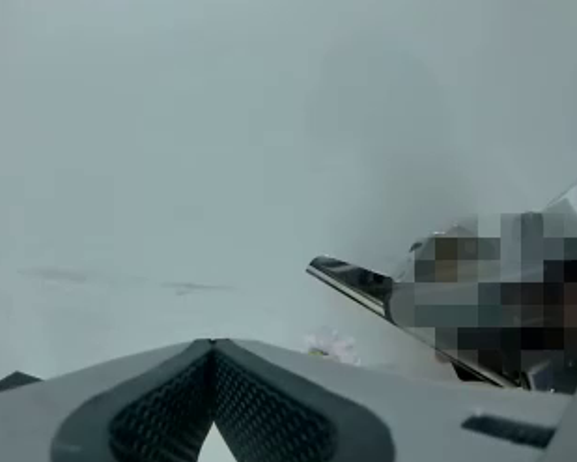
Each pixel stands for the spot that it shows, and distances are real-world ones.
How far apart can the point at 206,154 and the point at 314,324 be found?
0.376 meters

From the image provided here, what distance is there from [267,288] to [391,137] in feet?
1.225

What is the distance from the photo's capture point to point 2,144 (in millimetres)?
440

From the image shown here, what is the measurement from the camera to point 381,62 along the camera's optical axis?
54.9cm

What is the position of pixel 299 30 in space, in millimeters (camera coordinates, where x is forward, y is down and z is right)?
(528, -419, 45)

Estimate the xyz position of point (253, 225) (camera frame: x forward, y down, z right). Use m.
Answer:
(0.512, -0.010, -0.063)

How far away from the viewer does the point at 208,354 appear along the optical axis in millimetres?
99

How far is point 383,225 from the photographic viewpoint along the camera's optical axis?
21.36 inches

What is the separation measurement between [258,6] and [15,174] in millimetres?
695

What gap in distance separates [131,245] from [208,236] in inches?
6.08

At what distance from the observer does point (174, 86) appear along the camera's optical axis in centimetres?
49.5

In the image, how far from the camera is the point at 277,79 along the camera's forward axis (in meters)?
0.521

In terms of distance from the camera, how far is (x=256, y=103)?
515 mm

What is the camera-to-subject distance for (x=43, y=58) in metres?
0.451

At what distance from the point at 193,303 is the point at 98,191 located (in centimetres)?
30.0

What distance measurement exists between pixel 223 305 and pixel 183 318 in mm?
80

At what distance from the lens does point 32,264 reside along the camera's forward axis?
1.490 feet

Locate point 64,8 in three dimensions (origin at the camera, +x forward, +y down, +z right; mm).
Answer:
(454, -601, -555)

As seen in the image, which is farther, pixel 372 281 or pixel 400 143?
pixel 400 143

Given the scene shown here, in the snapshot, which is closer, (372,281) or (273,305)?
(372,281)
